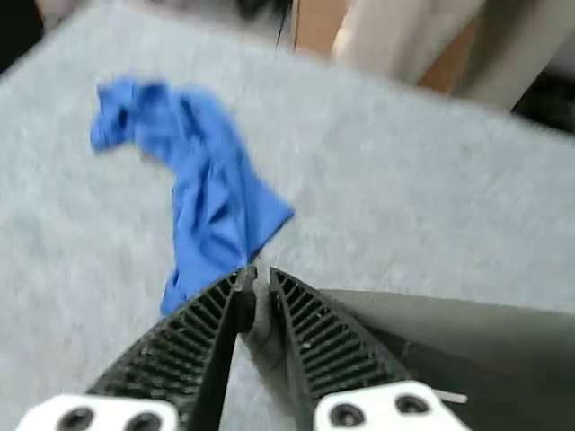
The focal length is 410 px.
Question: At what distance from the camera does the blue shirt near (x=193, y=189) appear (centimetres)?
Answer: 40.5cm.

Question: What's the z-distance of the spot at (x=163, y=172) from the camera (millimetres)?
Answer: 456mm.

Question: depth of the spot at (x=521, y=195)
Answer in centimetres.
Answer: 44.0cm.

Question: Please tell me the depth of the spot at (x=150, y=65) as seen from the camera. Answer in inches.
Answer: 22.0in.

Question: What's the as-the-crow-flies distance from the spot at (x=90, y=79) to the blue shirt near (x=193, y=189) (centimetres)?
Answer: 26.8cm.

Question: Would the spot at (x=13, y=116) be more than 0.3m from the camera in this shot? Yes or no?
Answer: Yes.

